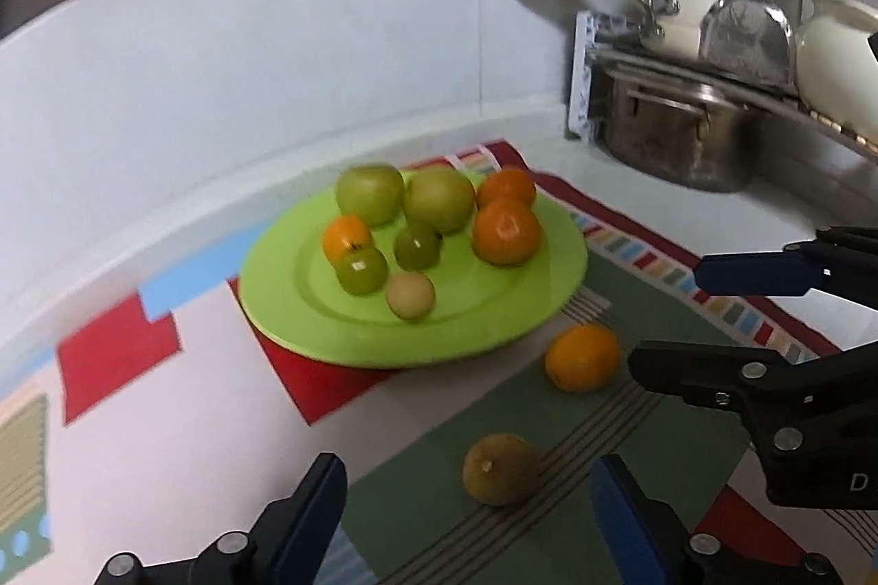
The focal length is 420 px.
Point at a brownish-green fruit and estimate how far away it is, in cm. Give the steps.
Position in the image: (501, 469)
Endpoints: (462, 470), (542, 470)
Apparent size = 542 - 462 = 80 px
Physical size: about 2.9 cm
Distance from the camera = focal length * physical size / apparent size = 420 * 2.9 / 80 = 15.2 cm
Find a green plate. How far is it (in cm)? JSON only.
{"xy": [494, 324], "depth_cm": 20.8}
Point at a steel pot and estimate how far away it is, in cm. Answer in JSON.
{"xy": [672, 135], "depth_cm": 34.8}
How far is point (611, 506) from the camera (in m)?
0.094
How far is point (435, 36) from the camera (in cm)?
30.5
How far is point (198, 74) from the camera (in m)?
0.204
